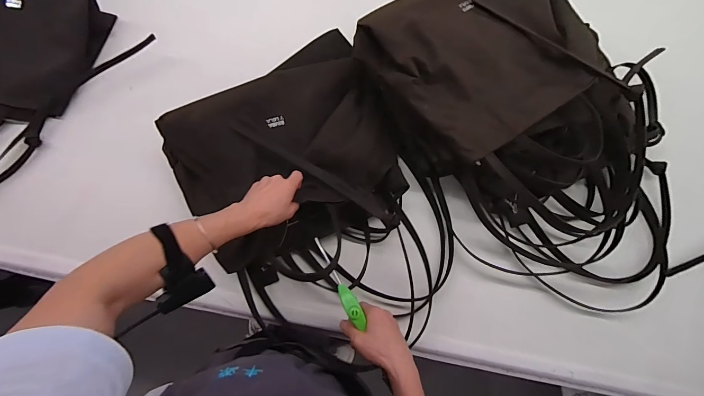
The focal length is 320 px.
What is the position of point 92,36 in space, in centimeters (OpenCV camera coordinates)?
(-56.3, -35.0, 70.3)

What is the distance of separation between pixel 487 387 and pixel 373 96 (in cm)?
114.4

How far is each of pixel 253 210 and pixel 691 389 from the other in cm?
75.4

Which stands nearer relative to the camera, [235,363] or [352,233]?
[235,363]

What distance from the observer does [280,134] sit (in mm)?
615

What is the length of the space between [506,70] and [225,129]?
50.5cm

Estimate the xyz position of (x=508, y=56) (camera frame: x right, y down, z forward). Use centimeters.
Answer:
(27.7, -24.9, 57.3)

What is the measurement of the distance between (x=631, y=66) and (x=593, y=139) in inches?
9.01

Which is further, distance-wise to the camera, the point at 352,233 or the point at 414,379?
the point at 352,233

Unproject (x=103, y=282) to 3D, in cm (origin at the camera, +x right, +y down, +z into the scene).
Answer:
(-25.2, 8.5, 32.8)

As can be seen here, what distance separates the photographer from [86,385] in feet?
0.679

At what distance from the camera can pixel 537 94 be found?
56.5 centimetres

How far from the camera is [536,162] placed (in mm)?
571

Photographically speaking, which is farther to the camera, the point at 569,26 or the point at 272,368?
the point at 569,26

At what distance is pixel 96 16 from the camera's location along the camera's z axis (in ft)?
2.312

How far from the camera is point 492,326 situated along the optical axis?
0.597 metres

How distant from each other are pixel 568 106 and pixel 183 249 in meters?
0.646

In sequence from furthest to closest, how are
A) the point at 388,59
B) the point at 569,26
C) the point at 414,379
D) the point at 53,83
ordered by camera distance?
the point at 53,83 → the point at 569,26 → the point at 388,59 → the point at 414,379

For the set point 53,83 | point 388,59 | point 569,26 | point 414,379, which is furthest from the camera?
point 53,83

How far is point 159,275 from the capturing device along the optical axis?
37.4 cm

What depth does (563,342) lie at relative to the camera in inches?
22.69

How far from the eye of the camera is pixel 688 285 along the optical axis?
571mm

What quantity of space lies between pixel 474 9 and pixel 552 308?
55.3 cm
